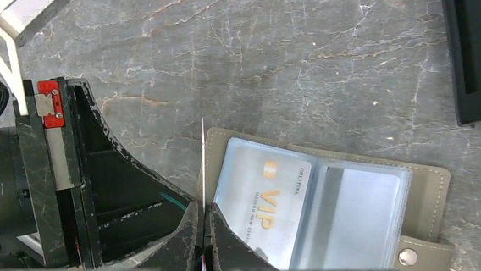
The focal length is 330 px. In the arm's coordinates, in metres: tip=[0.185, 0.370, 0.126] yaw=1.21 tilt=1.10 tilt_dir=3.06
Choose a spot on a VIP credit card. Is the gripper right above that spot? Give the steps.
VIP credit card: pixel (263, 181)
Spot straight below the gripper: (267, 214)
Offset right in the picture ≈ -0.001 m
Offset up in the picture ≈ 0.022 m
Picture right, in the arm's axes = (cos(yaw), sin(yaw)) = (cos(1.21), sin(1.21)) = (0.353, 0.936)
Picture up, in the arm's axes = (-sin(yaw), cos(yaw)) = (-0.936, 0.353)
Move = offset right × picture right + offset up × picture up = -0.001 × (0.353, 0.936) + 0.022 × (-0.936, 0.353) = (-0.021, 0.007) m
Goal = tip + move = (0.185, 0.370) + (-0.021, 0.007) = (0.164, 0.377) m
Distance to move = √((-0.021)² + 0.007²) = 0.022 m
Lined up (within 0.02 m)? 0.022 ≥ 0.02, so no
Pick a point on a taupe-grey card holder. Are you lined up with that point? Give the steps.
Taupe-grey card holder: pixel (425, 257)
Spot straight below the gripper: (267, 214)
Offset right in the picture ≈ 0.091 m
Offset up in the picture ≈ -0.027 m
Picture right, in the arm's axes = (cos(yaw), sin(yaw)) = (cos(1.21), sin(1.21)) = (0.353, 0.936)
Picture up, in the arm's axes = (-sin(yaw), cos(yaw)) = (-0.936, 0.353)
Move = offset right × picture right + offset up × picture up = 0.091 × (0.353, 0.936) + (-0.027) × (-0.936, 0.353) = (0.057, 0.076) m
Goal = tip + move = (0.185, 0.370) + (0.057, 0.076) = (0.242, 0.446) m
Distance to move = √(0.057² + 0.076²) = 0.095 m
Lined up (within 0.02 m)? 0.095 ≥ 0.02, so no
